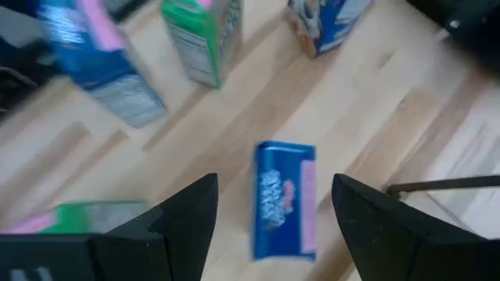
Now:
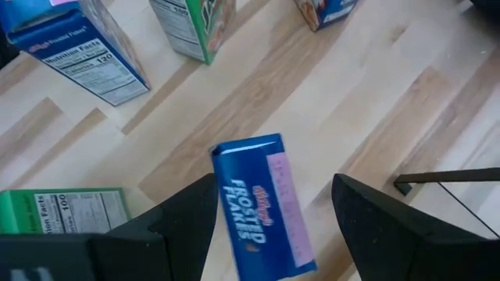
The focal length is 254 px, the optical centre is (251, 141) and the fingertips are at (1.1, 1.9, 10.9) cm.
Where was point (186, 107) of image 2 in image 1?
[200, 127]
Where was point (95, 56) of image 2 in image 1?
[128, 87]
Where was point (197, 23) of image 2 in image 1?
[212, 57]
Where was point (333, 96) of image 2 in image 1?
[331, 115]
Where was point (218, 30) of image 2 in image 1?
[229, 61]
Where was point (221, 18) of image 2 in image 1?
[232, 50]
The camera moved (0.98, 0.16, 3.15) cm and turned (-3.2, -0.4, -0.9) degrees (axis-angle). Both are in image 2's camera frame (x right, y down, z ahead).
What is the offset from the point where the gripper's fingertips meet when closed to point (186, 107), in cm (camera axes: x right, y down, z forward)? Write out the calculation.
Match in image 1: (200, 127)
Lens distortion: small
With the camera's turn undone = (200, 127) rotated by (3.2, 0.4, 0.9) degrees = (202, 112)
Disparity in x = 202 − 186 = 16 px
Pixels from centre = 202 − 251 = -49 px
Depth = (focal length × move right − pixels from centre × move ahead) ÷ disparity = (254 × 0.98 − (-49) × 3.15) ÷ 16 = (248.92 − (-154.35)) ÷ 16 = 403.27 ÷ 16 = 25.2 cm
Right of the camera = (x − centre x) × depth ÷ focal length = (186 − 251) × 25.2 ÷ 254 = -6.4 cm
Down from the camera = (y − centre y) × depth ÷ focal length = (107 − 141) × 25.2 ÷ 254 = -3.4 cm
From the fingertips = (right, down, depth) − fingertips = (-6.4, -3.4, 25.2) − (1.1, 1.9, 10.9) = (-7.5, -5.3, 14.3) cm
Between the fingers? no
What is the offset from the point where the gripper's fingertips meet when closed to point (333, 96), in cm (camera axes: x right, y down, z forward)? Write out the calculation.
Match in image 1: (331, 115)
Lens distortion: small
With the camera's turn undone = (331, 115) rotated by (3.2, 0.4, 0.9) degrees = (334, 102)
Disparity in y = 102 − 96 = 6 px, too small to triangulate
Depth ≈ 26.9 cm
Right of the camera = (x − centre x) × depth ÷ focal length = (333 − 251) × 26.9 ÷ 254 = 8.7 cm
Down from the camera = (y − centre y) × depth ÷ focal length = (96 − 141) × 26.9 ÷ 254 = -4.8 cm
From the fingertips = (right, down, depth) − fingertips = (8.7, -4.8, 26.9) − (1.1, 1.9, 10.9) = (7.6, -6.7, 16.0) cm
Between the fingers? no
